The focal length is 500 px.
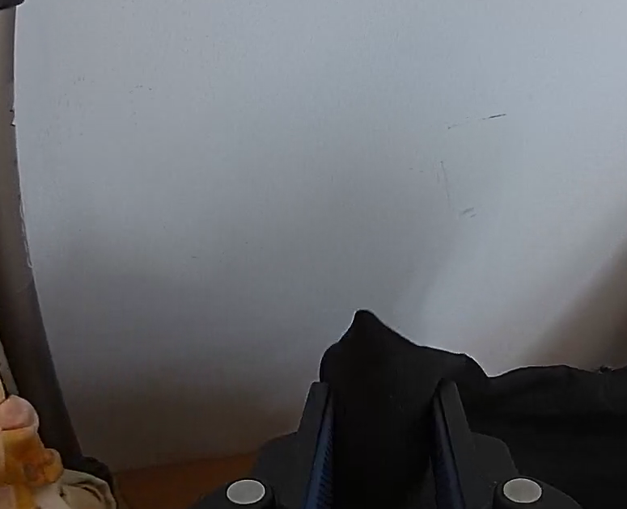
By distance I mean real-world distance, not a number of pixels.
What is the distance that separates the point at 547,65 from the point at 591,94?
0.048 m

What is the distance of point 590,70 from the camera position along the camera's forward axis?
231 mm

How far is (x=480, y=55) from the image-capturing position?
20.3cm

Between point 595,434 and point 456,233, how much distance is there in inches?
5.30

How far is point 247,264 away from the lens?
0.744 feet

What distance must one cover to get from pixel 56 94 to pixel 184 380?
163 millimetres

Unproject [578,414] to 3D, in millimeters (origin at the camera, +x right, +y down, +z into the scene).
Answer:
(111, 69, 181)

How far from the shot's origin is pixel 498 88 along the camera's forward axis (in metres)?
0.218

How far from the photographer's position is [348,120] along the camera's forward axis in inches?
7.91

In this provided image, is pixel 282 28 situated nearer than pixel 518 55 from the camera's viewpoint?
Yes

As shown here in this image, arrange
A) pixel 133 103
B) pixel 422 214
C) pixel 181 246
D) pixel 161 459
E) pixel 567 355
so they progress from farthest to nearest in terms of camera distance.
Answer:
1. pixel 567 355
2. pixel 161 459
3. pixel 422 214
4. pixel 181 246
5. pixel 133 103

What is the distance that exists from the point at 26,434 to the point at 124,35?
124 millimetres

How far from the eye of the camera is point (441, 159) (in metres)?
0.232

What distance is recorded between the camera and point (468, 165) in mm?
241

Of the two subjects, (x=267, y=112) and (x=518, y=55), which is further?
(x=518, y=55)

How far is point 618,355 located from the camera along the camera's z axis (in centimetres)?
51.5

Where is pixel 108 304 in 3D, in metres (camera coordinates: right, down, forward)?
(-0.093, 0.022, 0.209)

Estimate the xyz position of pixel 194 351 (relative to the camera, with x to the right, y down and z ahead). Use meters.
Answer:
(-0.062, 0.049, 0.246)

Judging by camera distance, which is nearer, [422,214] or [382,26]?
[382,26]

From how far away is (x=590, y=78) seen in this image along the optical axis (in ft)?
0.770

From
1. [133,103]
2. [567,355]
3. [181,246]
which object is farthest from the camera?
[567,355]

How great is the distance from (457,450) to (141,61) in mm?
152

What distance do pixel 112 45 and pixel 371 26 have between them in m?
0.097
